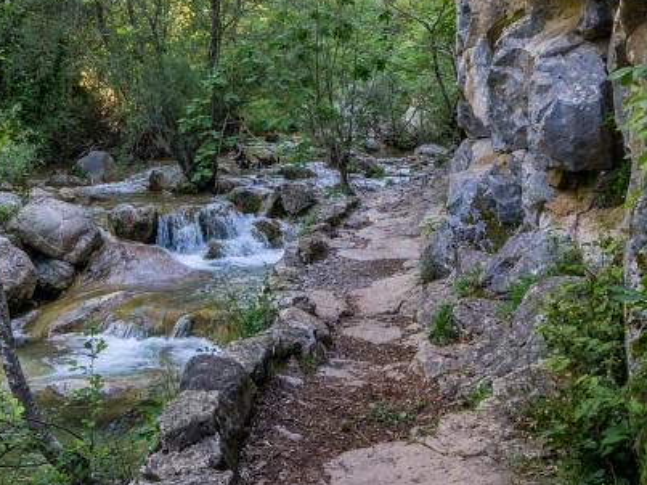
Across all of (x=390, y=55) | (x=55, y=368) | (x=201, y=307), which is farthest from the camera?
(x=390, y=55)

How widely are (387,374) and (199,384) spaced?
1775 millimetres

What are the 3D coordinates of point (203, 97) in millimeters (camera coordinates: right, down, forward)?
(-2916, -3488, 15659)

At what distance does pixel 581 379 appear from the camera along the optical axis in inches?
124

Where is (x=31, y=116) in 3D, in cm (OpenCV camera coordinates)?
(-793, -342, 1724)

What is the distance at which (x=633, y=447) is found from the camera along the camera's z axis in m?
2.96

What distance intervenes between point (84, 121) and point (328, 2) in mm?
8405

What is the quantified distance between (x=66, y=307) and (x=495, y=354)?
6815 millimetres

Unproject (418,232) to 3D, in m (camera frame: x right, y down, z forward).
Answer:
(1.52, -0.17, 11.00)

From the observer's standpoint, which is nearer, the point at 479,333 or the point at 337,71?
the point at 479,333

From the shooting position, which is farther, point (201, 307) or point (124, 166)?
point (124, 166)

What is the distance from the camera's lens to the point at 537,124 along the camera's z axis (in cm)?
629

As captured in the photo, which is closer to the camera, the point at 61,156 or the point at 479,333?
the point at 479,333

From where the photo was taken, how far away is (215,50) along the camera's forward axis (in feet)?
53.7

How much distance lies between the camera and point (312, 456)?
4309mm

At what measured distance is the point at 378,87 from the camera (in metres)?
18.9

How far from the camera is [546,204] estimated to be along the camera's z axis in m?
6.50

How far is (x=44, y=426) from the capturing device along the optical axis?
12.8ft

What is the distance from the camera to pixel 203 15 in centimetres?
1658

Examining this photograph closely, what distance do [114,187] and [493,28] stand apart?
10.7 m

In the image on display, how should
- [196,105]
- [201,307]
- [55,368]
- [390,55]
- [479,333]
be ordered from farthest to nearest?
[390,55], [196,105], [201,307], [55,368], [479,333]

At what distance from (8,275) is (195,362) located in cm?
600

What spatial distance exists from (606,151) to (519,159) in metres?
1.78
